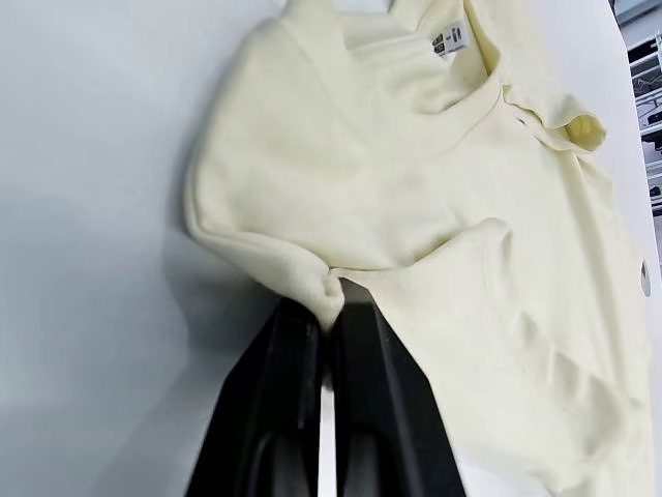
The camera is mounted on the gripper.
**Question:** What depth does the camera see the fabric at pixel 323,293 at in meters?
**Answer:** 0.073

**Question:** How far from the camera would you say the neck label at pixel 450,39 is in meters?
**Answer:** 0.157

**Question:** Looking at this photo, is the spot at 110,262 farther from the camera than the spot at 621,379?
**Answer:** No.

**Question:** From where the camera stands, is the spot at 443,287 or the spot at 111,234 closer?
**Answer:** spot at 111,234

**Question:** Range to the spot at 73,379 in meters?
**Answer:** 0.068

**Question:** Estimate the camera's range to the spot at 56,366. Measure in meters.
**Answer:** 0.066

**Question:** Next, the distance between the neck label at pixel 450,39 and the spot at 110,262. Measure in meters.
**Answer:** 0.179

